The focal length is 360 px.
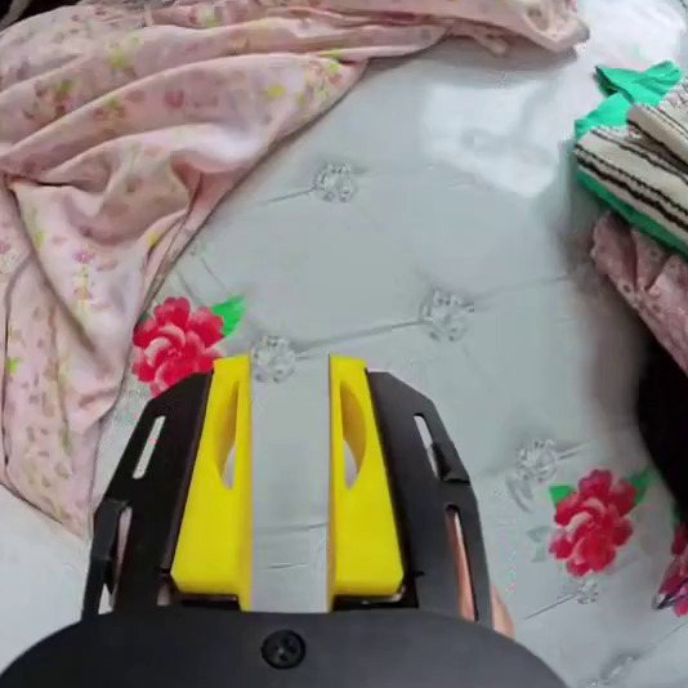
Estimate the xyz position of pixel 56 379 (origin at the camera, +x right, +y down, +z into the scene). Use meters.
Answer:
(-0.237, 0.027, 0.236)

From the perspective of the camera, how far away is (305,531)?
218mm

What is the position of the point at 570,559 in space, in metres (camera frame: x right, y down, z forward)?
(0.173, 0.148, 0.211)

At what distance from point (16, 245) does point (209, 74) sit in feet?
0.81

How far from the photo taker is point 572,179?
244 millimetres

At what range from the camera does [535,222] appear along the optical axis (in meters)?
0.24

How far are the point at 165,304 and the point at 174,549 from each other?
8.61 inches

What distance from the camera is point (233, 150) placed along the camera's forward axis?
0.23m

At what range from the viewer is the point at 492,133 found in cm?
25.1

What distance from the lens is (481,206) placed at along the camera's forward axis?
0.24 meters

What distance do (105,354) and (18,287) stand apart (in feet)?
0.45

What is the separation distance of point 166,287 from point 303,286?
10.2 centimetres

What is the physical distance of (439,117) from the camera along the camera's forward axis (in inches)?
9.98

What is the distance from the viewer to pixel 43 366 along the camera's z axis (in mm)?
237

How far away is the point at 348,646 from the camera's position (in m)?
0.04

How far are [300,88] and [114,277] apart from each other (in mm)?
211

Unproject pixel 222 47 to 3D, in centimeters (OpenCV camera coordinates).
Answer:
(-9.6, -27.6, 25.8)

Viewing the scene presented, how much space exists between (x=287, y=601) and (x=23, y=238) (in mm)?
396
